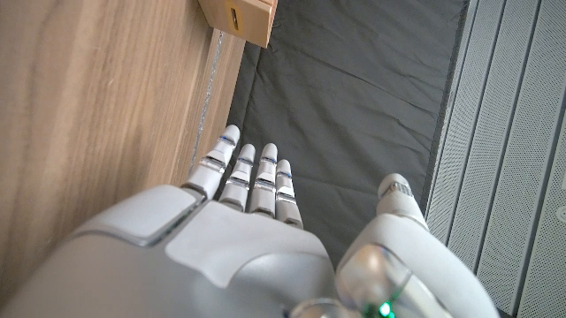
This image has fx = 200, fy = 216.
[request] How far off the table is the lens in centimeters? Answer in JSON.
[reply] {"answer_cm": 10.9}
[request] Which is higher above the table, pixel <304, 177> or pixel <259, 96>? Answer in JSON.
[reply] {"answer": "pixel <304, 177>"}
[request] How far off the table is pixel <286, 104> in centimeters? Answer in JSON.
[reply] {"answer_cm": 17.0}
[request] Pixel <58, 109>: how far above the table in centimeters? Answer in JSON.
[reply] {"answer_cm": 0.0}
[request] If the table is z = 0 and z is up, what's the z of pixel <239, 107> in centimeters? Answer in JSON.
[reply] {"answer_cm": 2.5}
